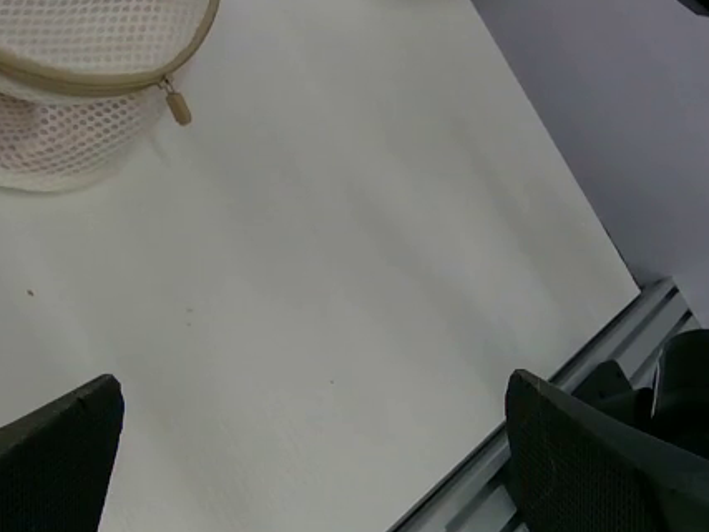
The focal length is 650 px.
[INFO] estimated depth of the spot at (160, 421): 31.8 cm
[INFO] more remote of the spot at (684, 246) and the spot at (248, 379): the spot at (684, 246)
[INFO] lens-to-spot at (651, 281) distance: 74.3 cm
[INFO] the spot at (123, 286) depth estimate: 33.5 cm
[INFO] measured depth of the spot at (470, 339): 49.1 cm
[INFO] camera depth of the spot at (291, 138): 45.7 cm
